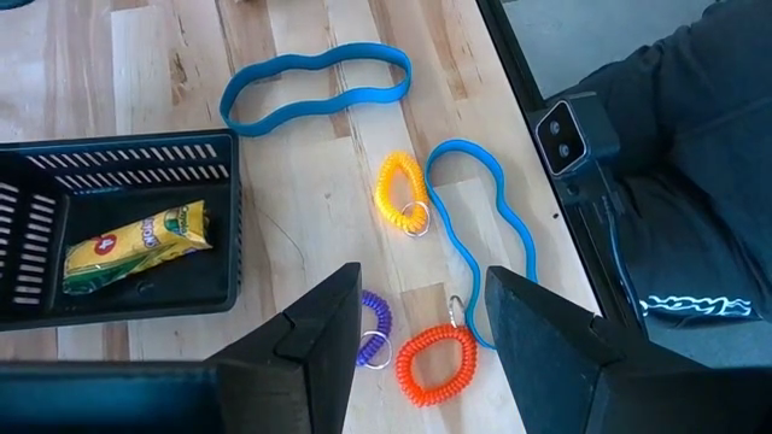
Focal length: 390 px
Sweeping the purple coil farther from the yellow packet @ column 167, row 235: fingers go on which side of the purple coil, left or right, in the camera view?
left
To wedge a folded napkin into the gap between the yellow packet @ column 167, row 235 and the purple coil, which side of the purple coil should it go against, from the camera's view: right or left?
left
